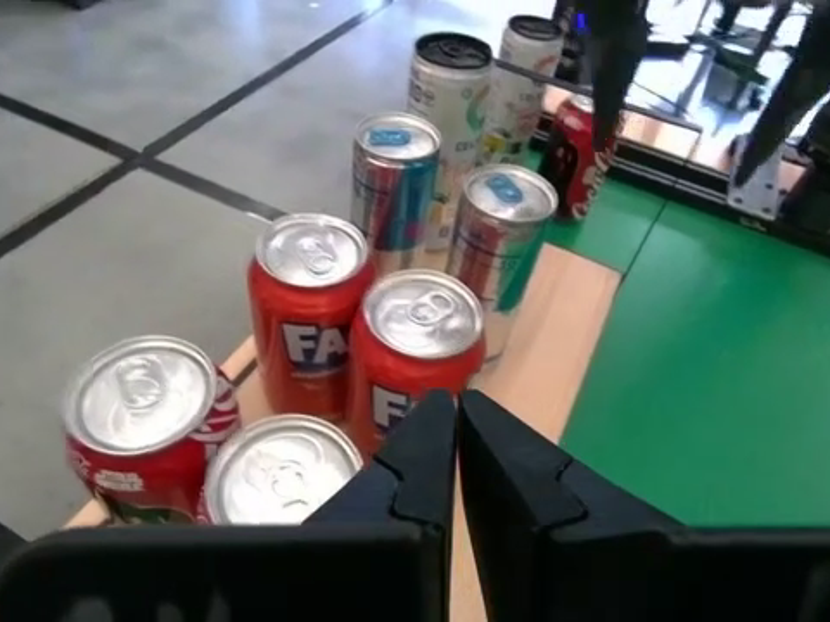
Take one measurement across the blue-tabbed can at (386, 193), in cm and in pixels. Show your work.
True span ≈ 4.9 cm
Opposite edges: (353, 193), (433, 195)
Apparent span = √((433 - 353)² + (195 - 193)²) = 80 px
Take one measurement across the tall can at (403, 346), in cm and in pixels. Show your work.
True span ≈ 7.2 cm
Opposite edges: (350, 386), (474, 296)
Apparent span = √((474 - 350)² + (386 - 296)²) = 153 px
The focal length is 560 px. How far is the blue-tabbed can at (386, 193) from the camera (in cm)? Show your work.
Distance from the camera = focal length × true span / apparent span = 560 × 4.9 / 80 = 34.3 cm
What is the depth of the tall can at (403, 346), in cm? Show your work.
Distance from the camera = focal length × true span / apparent span = 560 × 7.2 / 153 = 26.4 cm
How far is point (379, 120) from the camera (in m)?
0.344
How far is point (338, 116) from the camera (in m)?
2.117
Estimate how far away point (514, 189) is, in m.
0.311
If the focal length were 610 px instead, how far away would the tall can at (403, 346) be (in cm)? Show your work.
Distance from the camera = focal length × true span / apparent span = 610 × 7.2 / 153 = 28.7 cm
